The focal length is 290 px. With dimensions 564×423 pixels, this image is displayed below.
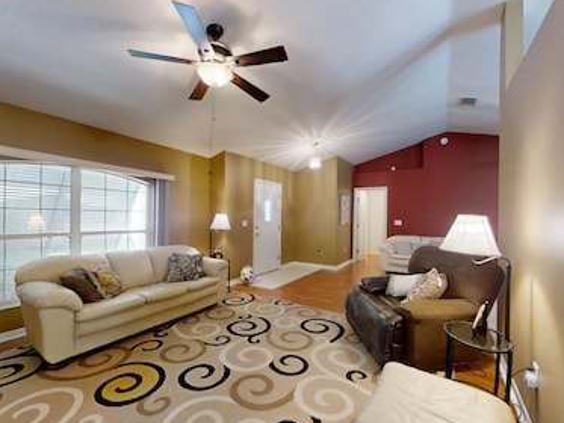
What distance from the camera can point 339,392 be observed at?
202 cm

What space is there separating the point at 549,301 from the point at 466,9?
88.0 inches

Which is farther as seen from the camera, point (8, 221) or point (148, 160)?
point (148, 160)

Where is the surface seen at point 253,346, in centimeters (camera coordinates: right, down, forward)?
(-26, 126, 267)

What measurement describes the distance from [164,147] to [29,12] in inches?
90.4

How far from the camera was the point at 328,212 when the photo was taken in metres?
6.41

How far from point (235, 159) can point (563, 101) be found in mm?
4349

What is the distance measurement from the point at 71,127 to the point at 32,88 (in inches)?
24.8

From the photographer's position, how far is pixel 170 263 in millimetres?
3591

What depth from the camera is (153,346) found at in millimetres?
2692

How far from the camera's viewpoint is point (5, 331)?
285 cm

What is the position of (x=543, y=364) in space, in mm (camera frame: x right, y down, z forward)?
(1359, 798, 1448)

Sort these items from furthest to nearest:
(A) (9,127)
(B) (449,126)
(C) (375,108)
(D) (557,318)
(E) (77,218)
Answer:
(B) (449,126)
(C) (375,108)
(E) (77,218)
(A) (9,127)
(D) (557,318)

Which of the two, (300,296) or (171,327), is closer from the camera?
(171,327)

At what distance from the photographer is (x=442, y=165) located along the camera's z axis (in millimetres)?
6170

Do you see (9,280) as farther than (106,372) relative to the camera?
Yes

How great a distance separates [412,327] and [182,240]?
11.2ft

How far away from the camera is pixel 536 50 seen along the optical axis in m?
1.67

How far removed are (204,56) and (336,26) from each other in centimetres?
108

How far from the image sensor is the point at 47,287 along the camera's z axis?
249 cm

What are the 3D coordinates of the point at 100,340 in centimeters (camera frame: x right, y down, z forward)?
(-159, 115, 258)

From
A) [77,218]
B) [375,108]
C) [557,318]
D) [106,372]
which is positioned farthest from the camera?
[375,108]

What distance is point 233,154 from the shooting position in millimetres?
5046
